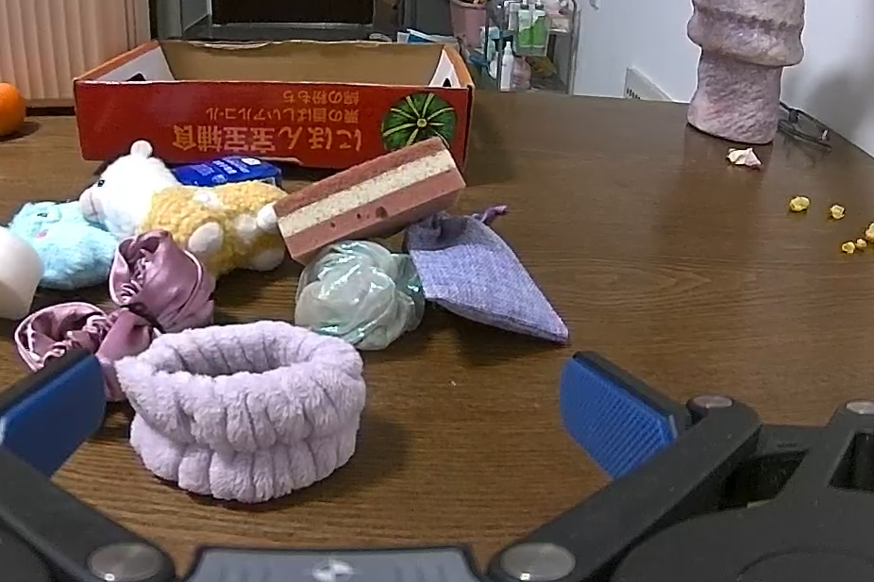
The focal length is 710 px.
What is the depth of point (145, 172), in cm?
43.5
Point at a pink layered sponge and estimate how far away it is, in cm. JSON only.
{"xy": [369, 198], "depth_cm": 36.7}
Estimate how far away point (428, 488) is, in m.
0.278
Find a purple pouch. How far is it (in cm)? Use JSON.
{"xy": [486, 283], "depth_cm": 35.4}
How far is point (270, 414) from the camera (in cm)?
25.6
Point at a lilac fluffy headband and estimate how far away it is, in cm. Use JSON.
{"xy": [248, 400], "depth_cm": 25.6}
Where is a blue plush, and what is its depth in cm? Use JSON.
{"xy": [58, 242], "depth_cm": 40.1}
